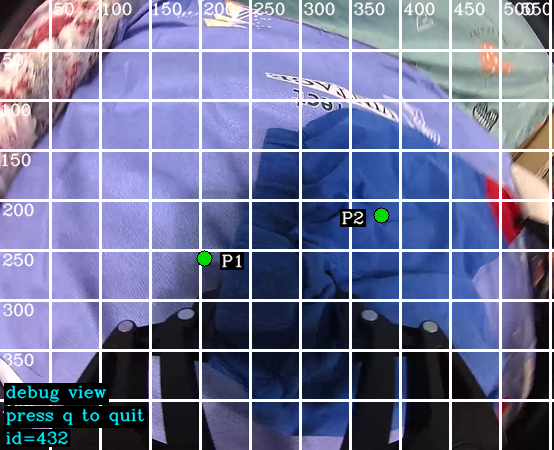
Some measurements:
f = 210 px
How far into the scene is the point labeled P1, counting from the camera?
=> Roughly 12.6 centimetres
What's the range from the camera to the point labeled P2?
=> Roughly 14.2 centimetres
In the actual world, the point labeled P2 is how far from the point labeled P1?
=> Roughly 12.5 centimetres
